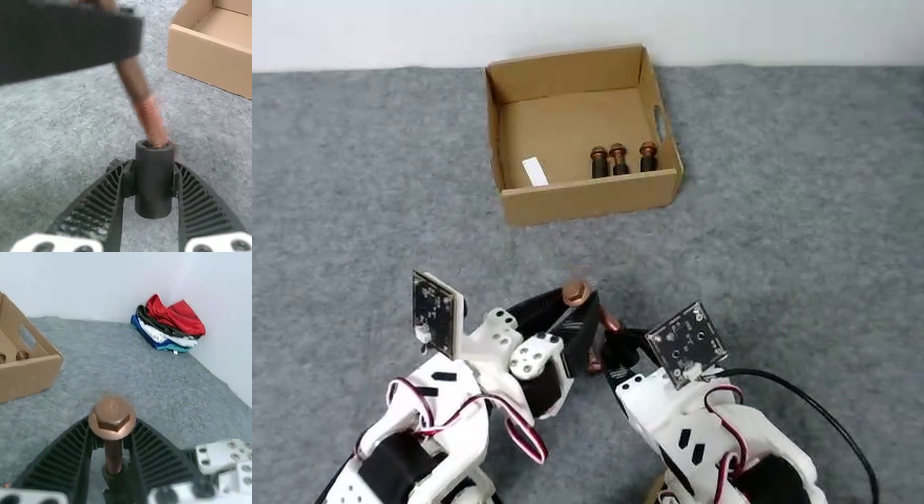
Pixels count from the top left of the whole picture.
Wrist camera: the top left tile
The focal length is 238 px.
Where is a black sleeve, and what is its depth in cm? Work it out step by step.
Position in the image: (152, 179)
Edges: (135, 179), (173, 179)
Apparent span = 173 - 135 = 38 px
Actual span ≈ 1.9 cm
Depth = focal length · actual span / apparent span = 238 · 1.9 / 38 = 11.9 cm
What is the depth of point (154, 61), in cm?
34.0
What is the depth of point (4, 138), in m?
0.27
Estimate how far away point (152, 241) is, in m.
0.22
